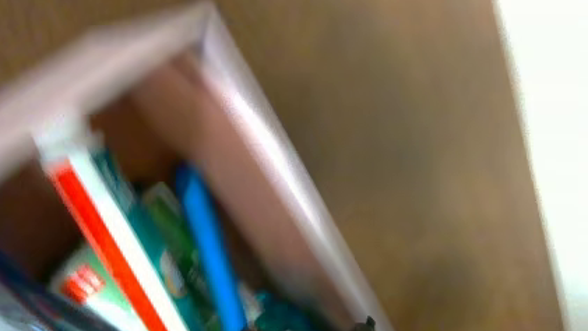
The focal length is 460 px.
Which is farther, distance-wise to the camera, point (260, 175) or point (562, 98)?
point (562, 98)

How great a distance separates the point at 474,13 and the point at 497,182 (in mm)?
160

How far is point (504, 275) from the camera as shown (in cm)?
46.7

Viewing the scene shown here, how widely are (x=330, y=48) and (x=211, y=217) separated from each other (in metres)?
0.128

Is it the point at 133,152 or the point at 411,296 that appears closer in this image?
the point at 133,152

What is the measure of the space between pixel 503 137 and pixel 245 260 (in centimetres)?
29.7

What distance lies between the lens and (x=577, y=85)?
38.7 cm

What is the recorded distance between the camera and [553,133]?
1.429 feet

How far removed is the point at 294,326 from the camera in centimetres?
21.9

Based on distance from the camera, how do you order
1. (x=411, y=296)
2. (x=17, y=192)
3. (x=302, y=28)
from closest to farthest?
(x=17, y=192) < (x=302, y=28) < (x=411, y=296)

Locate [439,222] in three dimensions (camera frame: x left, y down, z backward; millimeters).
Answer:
(-120, 47, -368)

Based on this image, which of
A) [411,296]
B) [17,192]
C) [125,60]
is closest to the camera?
[125,60]

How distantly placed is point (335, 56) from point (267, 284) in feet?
0.448

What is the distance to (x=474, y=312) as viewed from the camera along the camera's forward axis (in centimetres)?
43.3

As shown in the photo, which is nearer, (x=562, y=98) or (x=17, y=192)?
(x=17, y=192)

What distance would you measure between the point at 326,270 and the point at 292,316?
0.068 meters

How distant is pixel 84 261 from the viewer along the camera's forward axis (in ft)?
0.547

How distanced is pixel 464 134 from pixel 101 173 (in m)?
0.304

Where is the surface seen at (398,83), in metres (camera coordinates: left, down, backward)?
(-0.072, -0.056, -0.310)

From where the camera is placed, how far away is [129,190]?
16.1cm

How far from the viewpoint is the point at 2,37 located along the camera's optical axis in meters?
0.166

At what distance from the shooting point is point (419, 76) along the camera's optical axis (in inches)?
12.76

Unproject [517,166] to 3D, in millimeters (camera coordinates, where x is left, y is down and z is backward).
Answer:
(-225, 1, -447)
